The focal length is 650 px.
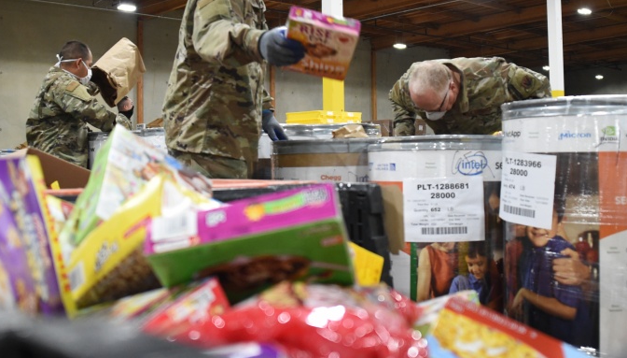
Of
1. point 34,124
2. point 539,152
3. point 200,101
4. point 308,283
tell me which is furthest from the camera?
point 34,124

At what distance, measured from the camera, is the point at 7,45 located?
11587 mm

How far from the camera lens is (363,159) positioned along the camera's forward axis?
2040 mm

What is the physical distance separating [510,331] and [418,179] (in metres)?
0.75

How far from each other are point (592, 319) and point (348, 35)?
93 centimetres

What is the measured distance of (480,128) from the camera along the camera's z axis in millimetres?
3223

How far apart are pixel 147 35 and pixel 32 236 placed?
13334mm

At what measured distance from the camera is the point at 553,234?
134cm

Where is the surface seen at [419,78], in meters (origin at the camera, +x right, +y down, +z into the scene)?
(0.49, -0.46, 2.99)

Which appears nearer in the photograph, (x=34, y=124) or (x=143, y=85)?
(x=34, y=124)

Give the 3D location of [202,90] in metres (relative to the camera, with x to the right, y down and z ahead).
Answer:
(-0.43, -0.35, 2.57)

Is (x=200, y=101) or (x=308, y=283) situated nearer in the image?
(x=308, y=283)

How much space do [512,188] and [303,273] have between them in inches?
30.3

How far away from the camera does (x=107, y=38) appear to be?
12811mm

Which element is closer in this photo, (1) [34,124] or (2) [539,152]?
(2) [539,152]

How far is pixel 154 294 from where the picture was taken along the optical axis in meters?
0.83

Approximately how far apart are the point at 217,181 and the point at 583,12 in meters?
13.8

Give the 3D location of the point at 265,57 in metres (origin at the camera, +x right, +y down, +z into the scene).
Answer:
(-0.15, -0.38, 2.07)

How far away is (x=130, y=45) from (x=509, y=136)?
4.37m

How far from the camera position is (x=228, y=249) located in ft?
2.66

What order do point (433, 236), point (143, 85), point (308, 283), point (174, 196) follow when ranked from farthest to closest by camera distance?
point (143, 85) > point (433, 236) > point (174, 196) > point (308, 283)

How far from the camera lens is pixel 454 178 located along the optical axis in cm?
165

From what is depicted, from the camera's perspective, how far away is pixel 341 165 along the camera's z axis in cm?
204
